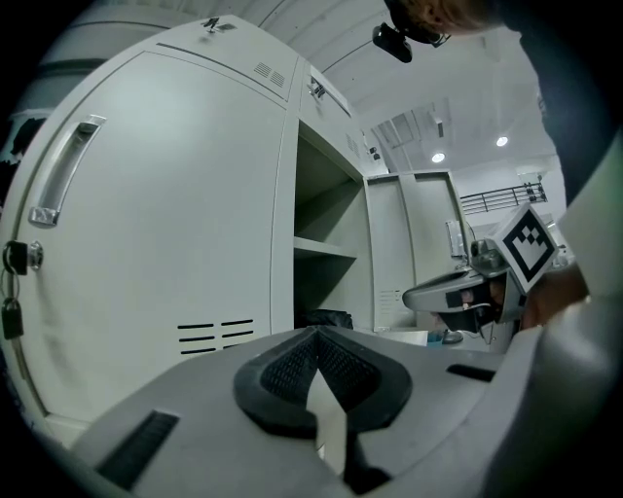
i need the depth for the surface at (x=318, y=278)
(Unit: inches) Close to 19.0 in.
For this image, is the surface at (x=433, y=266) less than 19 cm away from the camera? No.
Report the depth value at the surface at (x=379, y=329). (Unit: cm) 31.6 cm from the camera.
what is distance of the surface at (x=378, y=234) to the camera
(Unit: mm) The surface at (x=378, y=234) sits about 365 mm away.
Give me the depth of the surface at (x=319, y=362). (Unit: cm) Around 9.5 cm.
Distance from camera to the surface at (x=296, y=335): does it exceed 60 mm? Yes.
